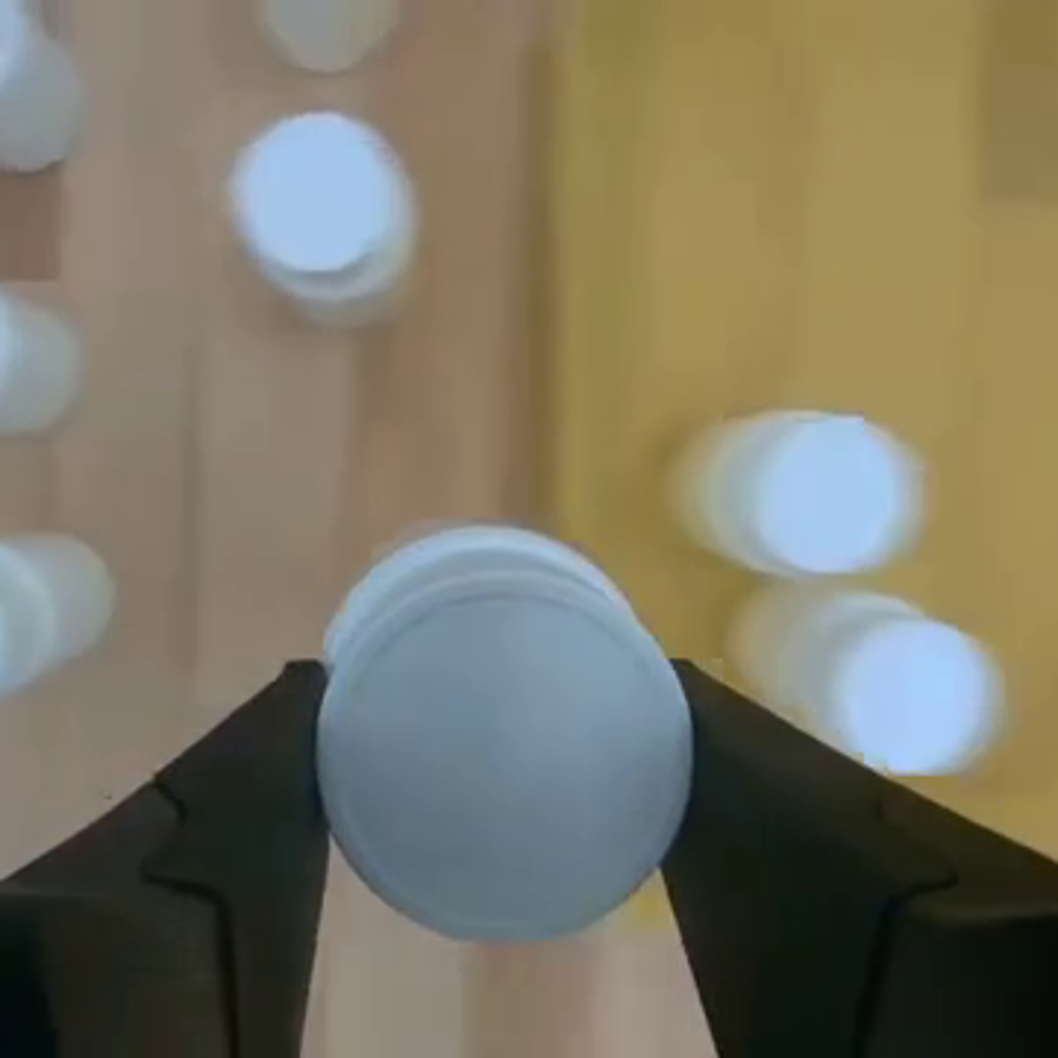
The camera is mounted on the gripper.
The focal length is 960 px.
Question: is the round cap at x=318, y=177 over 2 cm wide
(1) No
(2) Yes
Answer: 2

